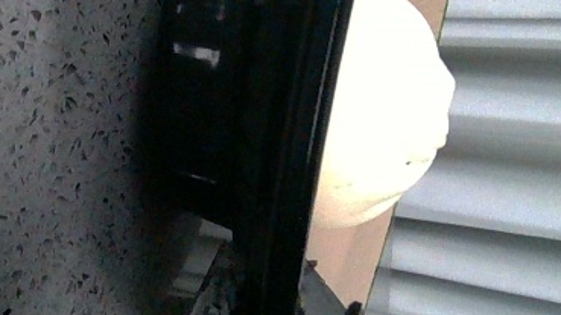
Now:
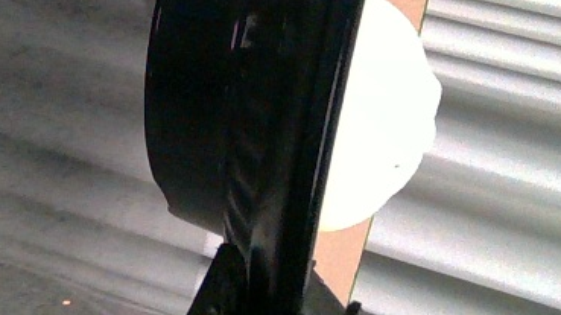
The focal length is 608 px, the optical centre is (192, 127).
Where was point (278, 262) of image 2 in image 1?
on the gripper
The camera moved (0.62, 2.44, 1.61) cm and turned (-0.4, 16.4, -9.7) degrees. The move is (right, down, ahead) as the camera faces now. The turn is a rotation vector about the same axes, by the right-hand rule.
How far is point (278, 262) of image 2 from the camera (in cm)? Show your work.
Same point in image 1: it moves with the camera, so can't triangulate
Depth by eye: about 7.3 cm
